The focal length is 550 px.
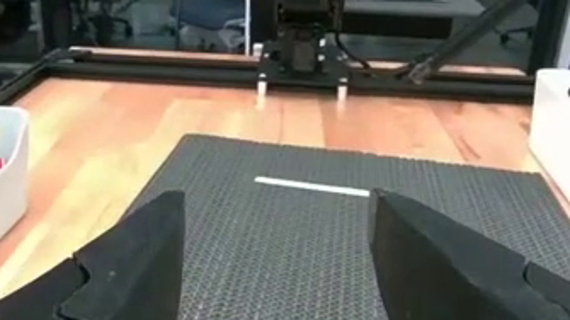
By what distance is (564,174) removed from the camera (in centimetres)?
54.5

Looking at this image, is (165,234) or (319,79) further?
(319,79)

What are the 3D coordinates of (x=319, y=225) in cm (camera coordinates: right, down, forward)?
(2.5, 5.2, 45.9)

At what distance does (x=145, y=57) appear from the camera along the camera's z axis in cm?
82.8

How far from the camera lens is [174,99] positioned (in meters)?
0.71

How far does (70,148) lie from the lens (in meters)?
0.55

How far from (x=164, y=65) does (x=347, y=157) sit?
1.187 ft

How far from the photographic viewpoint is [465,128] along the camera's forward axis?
67.9cm

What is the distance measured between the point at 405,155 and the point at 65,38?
215.1 cm

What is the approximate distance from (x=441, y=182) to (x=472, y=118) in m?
0.20

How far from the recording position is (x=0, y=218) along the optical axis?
0.39 metres

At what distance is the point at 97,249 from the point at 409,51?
1.01m

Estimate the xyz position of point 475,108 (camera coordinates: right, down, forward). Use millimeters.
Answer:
(245, -70, 753)

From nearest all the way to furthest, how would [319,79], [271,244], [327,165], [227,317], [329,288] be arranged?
[227,317]
[329,288]
[271,244]
[327,165]
[319,79]

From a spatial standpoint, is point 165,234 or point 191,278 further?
point 191,278

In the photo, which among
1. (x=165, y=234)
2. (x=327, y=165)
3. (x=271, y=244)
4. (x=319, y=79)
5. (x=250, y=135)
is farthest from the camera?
(x=319, y=79)

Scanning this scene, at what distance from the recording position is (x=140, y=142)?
580mm

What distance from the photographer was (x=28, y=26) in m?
2.39

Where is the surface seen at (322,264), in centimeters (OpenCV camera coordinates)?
(2.5, 7.5, 41.1)

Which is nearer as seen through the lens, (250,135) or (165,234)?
(165,234)

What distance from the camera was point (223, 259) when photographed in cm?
40.7

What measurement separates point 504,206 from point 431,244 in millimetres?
462

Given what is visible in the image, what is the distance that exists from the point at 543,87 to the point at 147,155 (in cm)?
42.5
